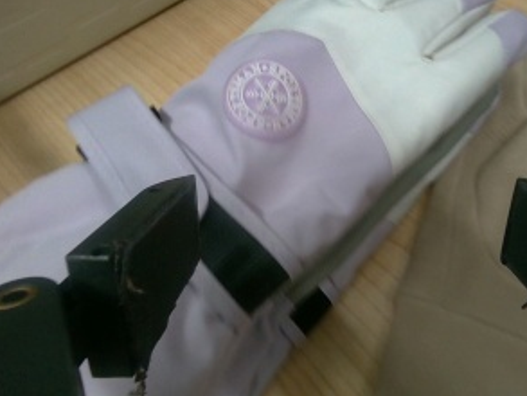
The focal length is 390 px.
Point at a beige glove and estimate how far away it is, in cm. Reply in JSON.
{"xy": [473, 348], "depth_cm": 15.5}
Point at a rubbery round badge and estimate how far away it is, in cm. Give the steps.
Pixel: (263, 90)
Edges: (227, 99), (303, 99)
Apparent span = 303 − 227 = 76 px
Real span ≈ 2.7 cm
Depth = focal length × real span ÷ apparent span = 390 × 2.7 ÷ 76 = 13.9 cm
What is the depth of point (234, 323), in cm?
10.4
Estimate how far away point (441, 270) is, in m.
0.172
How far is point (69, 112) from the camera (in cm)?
23.9
